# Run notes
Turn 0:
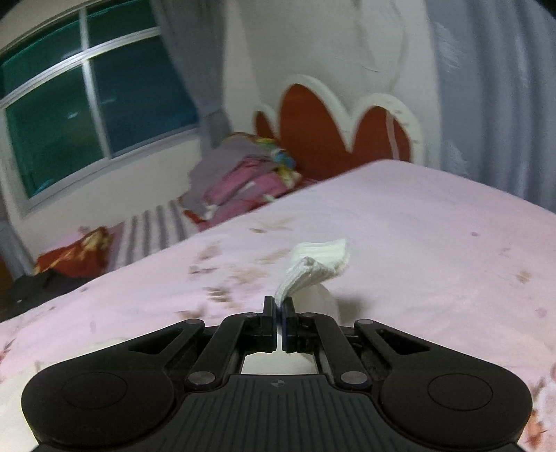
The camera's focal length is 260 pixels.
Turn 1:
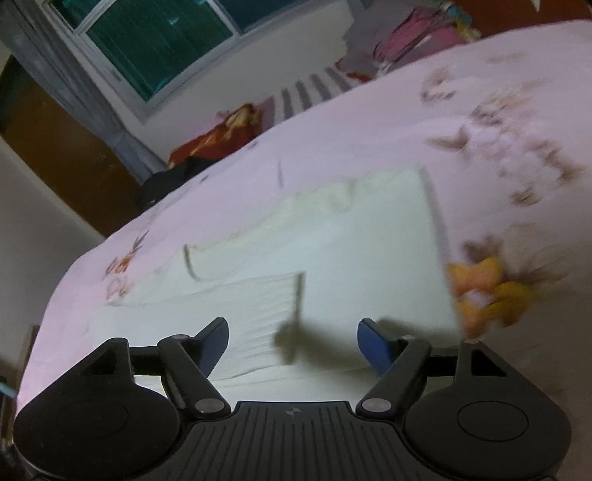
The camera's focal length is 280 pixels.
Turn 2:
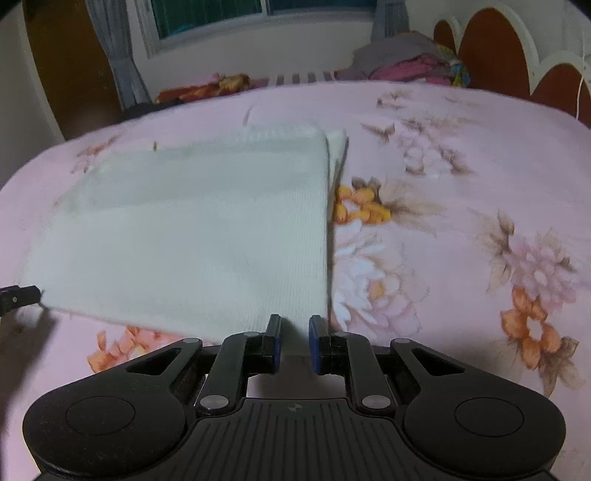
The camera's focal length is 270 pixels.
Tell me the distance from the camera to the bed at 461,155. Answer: 0.9 ft or so.
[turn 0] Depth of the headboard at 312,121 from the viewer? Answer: Somewhere near 3.8 ft.
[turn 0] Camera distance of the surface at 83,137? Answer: 4.4 ft or so.
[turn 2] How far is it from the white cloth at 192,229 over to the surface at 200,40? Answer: Looks like 6.2 ft.
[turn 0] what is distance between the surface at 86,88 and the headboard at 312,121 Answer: The distance is about 5.3 ft.
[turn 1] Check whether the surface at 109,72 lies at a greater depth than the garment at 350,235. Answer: Yes
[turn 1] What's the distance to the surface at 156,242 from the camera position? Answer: Around 1.4 ft.
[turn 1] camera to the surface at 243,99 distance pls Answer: It's 5.3 ft away.
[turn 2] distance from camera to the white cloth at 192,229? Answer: Close to 0.7 ft.
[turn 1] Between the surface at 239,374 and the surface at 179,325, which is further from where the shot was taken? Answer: Probably the surface at 179,325.
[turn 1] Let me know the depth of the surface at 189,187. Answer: It's about 1.6 ft away.
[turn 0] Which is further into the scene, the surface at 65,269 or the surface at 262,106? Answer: My answer is the surface at 262,106.
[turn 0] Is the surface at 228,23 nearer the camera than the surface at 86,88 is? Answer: No
